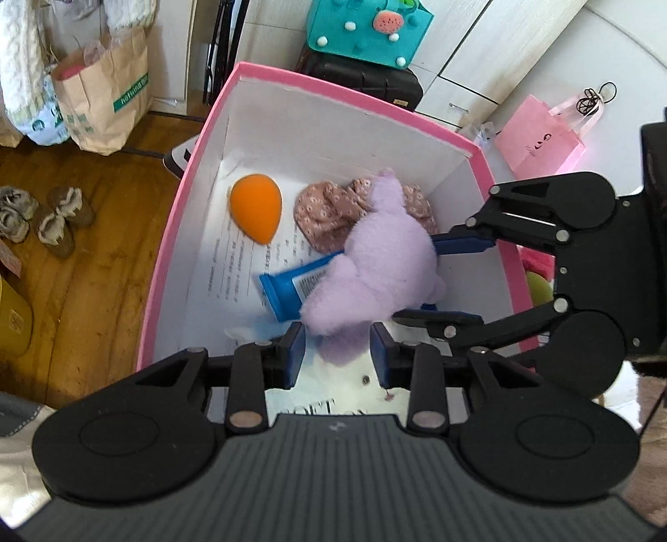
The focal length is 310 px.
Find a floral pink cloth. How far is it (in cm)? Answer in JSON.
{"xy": [333, 212], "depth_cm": 25.3}
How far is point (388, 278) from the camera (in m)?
0.173
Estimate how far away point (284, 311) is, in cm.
19.6
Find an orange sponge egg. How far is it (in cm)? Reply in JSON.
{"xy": [256, 212], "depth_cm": 21.7}
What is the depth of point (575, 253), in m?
0.124
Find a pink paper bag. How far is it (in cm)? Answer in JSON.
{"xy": [542, 138], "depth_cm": 80.1}
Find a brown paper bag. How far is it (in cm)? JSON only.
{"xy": [104, 96], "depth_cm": 57.9}
